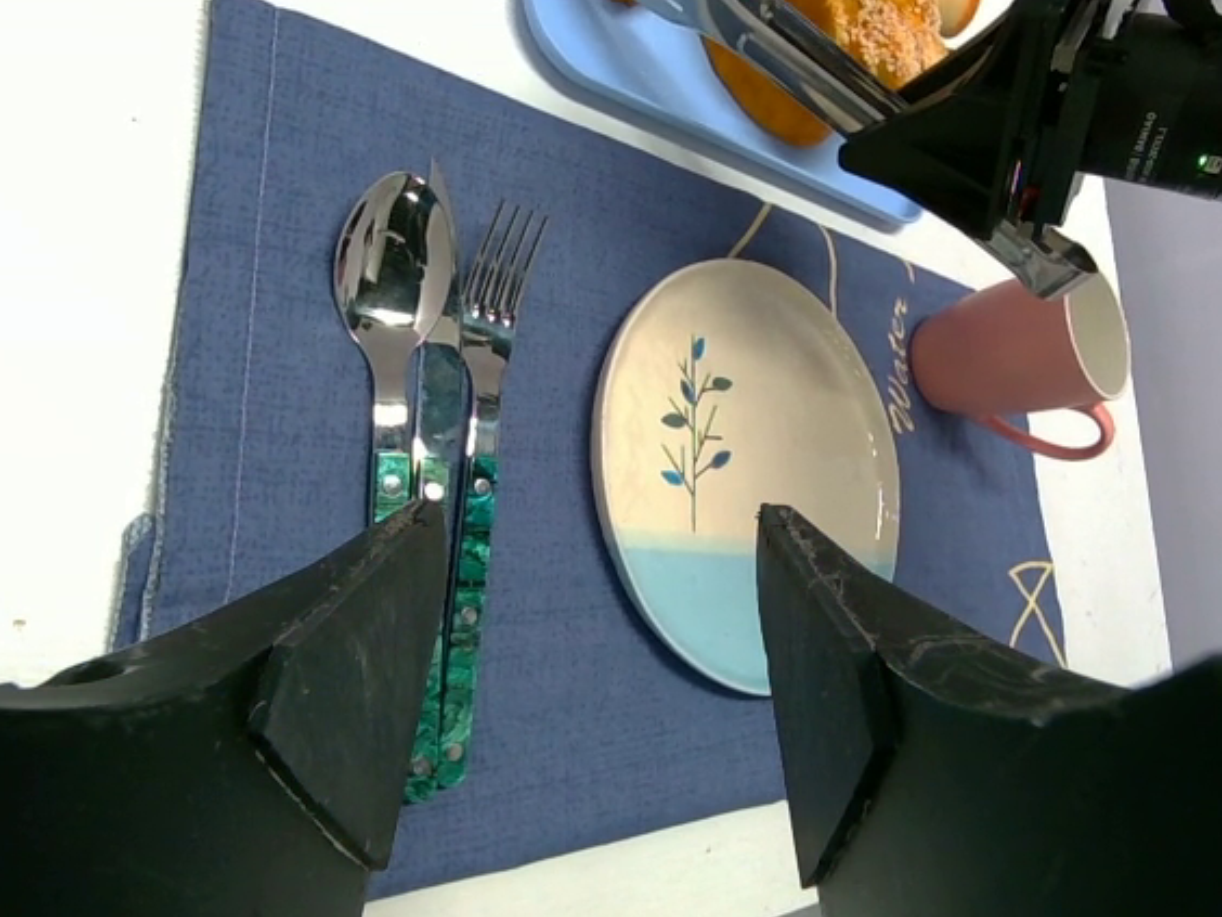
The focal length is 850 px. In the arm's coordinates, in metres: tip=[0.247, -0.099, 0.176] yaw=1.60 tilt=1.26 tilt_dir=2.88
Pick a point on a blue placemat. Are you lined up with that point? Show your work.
Blue placemat: pixel (605, 744)
Going straight down, the gripper lands at: (283, 579)
Error right in the image ≈ 0.131 m
Error up in the image ≈ -0.057 m
Image right, in the arm's axes = (cos(yaw), sin(yaw)) = (cos(1.60), sin(1.60)) = (-0.029, 1.000)
Image up, in the arm's axes = (-sin(yaw), cos(yaw)) = (-1.000, -0.029)
Move = error right × image right + error up × image up = 0.131 × (-0.029, 1.000) + (-0.057) × (-1.000, -0.029) = (0.053, 0.133) m
Goal = tip + move = (0.247, -0.099) + (0.053, 0.133) = (0.300, 0.034) m
Length of the move = √(0.053² + 0.133²) = 0.143 m
Lined up (within 0.02 m)? 0.143 ≥ 0.02, so no
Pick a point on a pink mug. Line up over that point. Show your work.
Pink mug: pixel (1008, 352)
Going straight down, the gripper lands at: (283, 579)
Error right in the image ≈ 0.360 m
Error up in the image ≈ 0.142 m
Image right, in the arm's axes = (cos(yaw), sin(yaw)) = (cos(1.60), sin(1.60)) = (-0.029, 1.000)
Image up, in the arm's axes = (-sin(yaw), cos(yaw)) = (-1.000, -0.029)
Move = error right × image right + error up × image up = 0.360 × (-0.029, 1.000) + 0.142 × (-1.000, -0.029) = (-0.152, 0.356) m
Goal = tip + move = (0.247, -0.099) + (-0.152, 0.356) = (0.095, 0.257) m
Length of the move = √((-0.152)² + 0.356²) = 0.387 m
Lined up to begin with (within 0.02 m)? 0.387 ≥ 0.02, so no
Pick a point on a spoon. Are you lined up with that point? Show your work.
Spoon: pixel (393, 267)
Going straight down, the gripper lands at: (283, 579)
Error right in the image ≈ 0.020 m
Error up in the image ≈ 0.106 m
Image right, in the arm's axes = (cos(yaw), sin(yaw)) = (cos(1.60), sin(1.60)) = (-0.029, 1.000)
Image up, in the arm's axes = (-sin(yaw), cos(yaw)) = (-1.000, -0.029)
Move = error right × image right + error up × image up = 0.020 × (-0.029, 1.000) + 0.106 × (-1.000, -0.029) = (-0.107, 0.017) m
Goal = tip + move = (0.247, -0.099) + (-0.107, 0.017) = (0.140, -0.082) m
Length of the move = √((-0.107)² + 0.017²) = 0.108 m
Lined up (within 0.02 m)? 0.108 ≥ 0.02, so no
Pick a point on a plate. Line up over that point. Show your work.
Plate: pixel (729, 363)
Going straight down, the gripper lands at: (283, 579)
Error right in the image ≈ 0.196 m
Error up in the image ≈ 0.113 m
Image right, in the arm's axes = (cos(yaw), sin(yaw)) = (cos(1.60), sin(1.60)) = (-0.029, 1.000)
Image up, in the arm's axes = (-sin(yaw), cos(yaw)) = (-1.000, -0.029)
Move = error right × image right + error up × image up = 0.196 × (-0.029, 1.000) + 0.113 × (-1.000, -0.029) = (-0.119, 0.193) m
Goal = tip + move = (0.247, -0.099) + (-0.119, 0.193) = (0.128, 0.094) m
Length of the move = √((-0.119)² + 0.193²) = 0.227 m
Lined up to begin with (within 0.02 m)? 0.227 ≥ 0.02, so no
